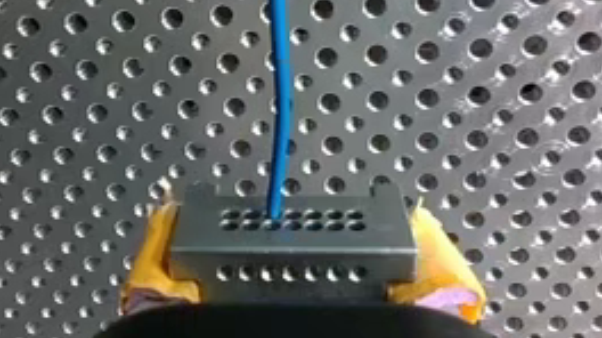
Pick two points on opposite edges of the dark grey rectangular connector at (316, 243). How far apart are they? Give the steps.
True size ≈ 4.1 cm
Endpoints: (172, 243), (413, 243)
Size in pixels = 413 - 172 = 241 px
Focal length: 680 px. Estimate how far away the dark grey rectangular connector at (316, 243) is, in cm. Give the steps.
Depth = focal length · true size / size in pixels = 680 · 4.1 / 241 = 11.6 cm
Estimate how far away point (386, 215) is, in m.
0.123
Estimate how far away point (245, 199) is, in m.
0.129
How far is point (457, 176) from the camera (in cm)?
29.7
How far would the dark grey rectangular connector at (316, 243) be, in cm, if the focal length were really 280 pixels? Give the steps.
Depth = focal length · true size / size in pixels = 280 · 4.1 / 241 = 4.8 cm
